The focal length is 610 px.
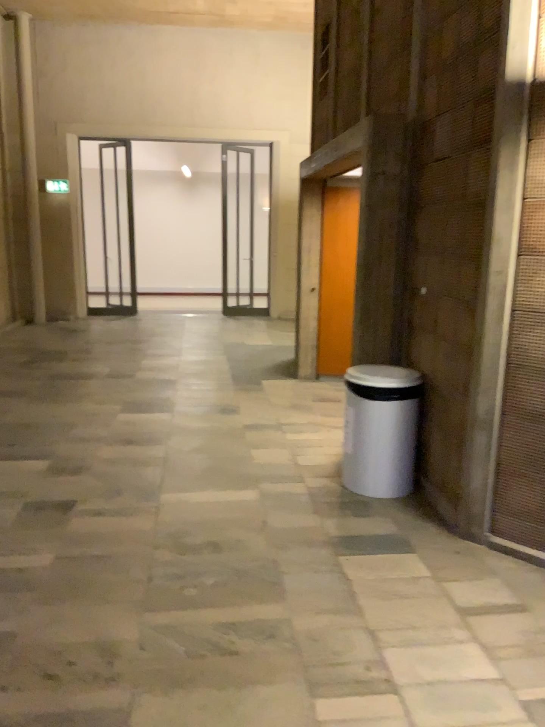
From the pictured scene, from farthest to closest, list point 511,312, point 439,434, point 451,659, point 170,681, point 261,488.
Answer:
point 261,488 > point 439,434 > point 511,312 > point 451,659 > point 170,681

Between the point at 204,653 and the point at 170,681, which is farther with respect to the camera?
the point at 204,653

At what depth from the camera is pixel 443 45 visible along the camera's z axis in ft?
11.3

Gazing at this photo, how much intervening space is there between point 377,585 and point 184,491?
1.38 m

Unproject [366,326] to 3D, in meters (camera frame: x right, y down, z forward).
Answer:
(0.62, -0.19, 4.00)

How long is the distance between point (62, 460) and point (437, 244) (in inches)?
109

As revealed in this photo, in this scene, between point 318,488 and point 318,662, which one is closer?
point 318,662

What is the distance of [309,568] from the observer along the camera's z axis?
284 centimetres

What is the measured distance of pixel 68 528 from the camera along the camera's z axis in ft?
10.4

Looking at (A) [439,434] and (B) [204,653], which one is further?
(A) [439,434]

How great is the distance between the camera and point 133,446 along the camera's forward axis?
437 cm

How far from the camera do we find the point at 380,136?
12.5ft

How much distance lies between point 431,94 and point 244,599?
297 cm

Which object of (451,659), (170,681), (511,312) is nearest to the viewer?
(170,681)

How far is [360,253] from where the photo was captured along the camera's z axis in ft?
12.9

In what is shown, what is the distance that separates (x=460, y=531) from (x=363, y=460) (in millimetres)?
680

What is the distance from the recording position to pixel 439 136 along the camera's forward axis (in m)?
3.48

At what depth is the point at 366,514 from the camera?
3.41 m

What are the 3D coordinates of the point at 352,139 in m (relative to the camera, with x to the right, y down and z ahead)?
(0.57, -1.52, 4.28)

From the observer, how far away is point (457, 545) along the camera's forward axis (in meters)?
3.09

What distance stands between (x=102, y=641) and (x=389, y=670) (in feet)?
3.50

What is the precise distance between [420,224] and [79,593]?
2.80m

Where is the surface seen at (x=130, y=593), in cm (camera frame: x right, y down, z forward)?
(-60, 102, 261)
